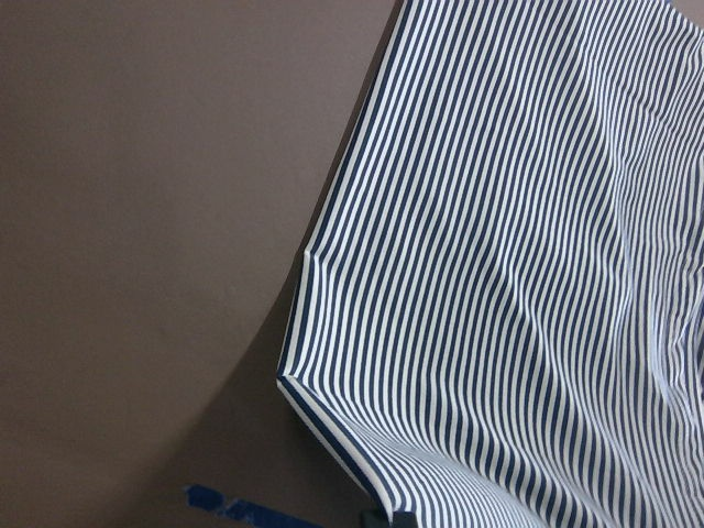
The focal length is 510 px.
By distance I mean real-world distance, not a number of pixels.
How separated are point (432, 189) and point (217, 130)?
13.2 centimetres

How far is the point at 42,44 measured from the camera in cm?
21.9

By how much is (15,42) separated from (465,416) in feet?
0.96

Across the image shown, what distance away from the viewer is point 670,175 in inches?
16.91

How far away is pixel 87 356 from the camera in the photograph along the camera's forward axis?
0.23 m

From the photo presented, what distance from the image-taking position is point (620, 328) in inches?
15.26

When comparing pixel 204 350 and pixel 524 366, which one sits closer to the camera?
pixel 204 350

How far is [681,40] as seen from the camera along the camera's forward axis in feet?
1.43

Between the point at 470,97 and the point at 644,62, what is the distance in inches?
7.65

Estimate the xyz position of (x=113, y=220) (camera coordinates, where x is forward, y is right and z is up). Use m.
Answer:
(0.229, -0.107, 0.021)

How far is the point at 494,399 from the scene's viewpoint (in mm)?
321

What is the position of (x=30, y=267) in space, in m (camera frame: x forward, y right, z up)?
(0.216, -0.137, 0.000)

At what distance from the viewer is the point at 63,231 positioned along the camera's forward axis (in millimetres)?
221

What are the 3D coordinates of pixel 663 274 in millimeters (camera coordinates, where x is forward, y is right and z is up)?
(418, 255, -6)

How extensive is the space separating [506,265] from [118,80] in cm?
24.6

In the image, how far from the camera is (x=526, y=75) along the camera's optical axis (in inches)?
13.96

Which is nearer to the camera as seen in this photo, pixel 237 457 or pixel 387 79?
pixel 237 457

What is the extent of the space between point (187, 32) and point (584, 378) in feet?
1.10

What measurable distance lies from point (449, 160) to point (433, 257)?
2.48 inches

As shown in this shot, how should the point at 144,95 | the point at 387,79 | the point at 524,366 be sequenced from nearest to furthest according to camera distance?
the point at 144,95 → the point at 387,79 → the point at 524,366

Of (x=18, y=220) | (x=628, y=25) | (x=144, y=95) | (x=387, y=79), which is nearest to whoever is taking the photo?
(x=18, y=220)

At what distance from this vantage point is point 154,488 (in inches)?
9.26

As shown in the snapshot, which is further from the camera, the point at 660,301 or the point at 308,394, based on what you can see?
the point at 660,301
